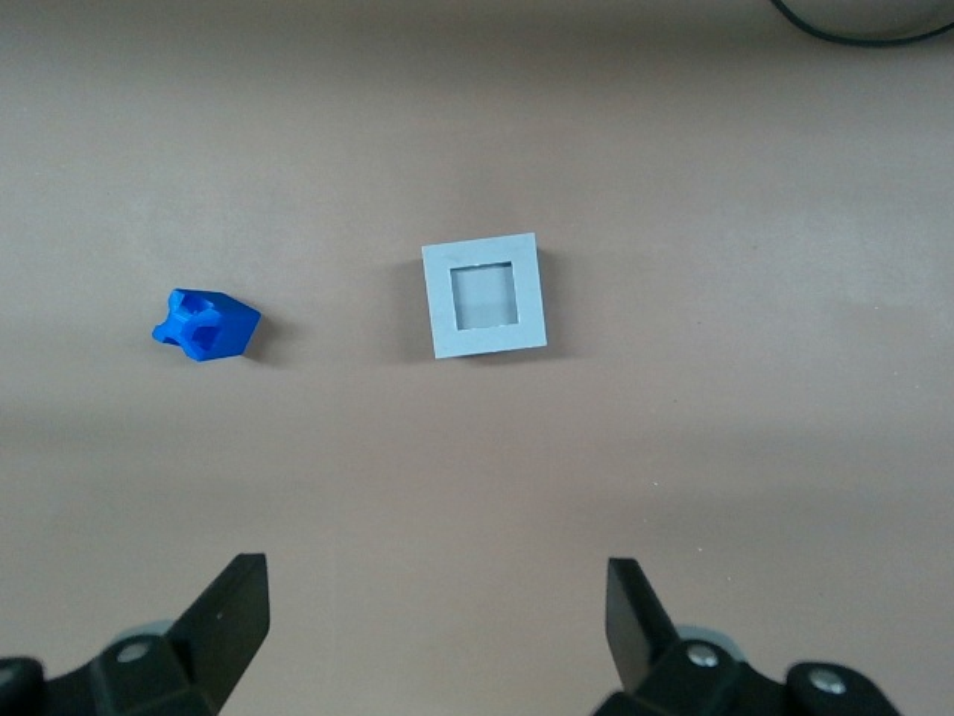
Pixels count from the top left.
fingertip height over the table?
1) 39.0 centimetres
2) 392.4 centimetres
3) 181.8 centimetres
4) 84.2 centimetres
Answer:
1
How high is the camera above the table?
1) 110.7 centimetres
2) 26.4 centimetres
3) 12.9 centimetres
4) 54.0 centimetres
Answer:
4
